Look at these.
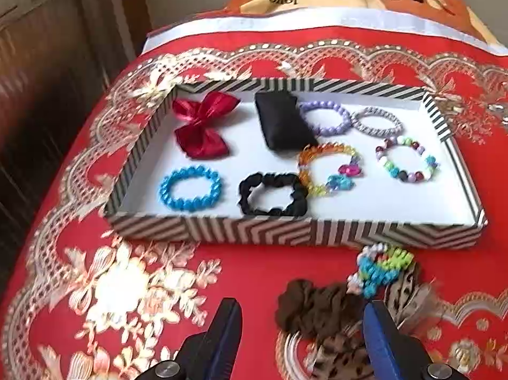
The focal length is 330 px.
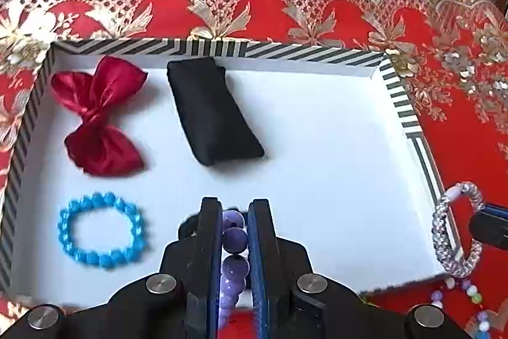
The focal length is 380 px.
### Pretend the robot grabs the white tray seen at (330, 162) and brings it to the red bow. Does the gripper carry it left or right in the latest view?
left

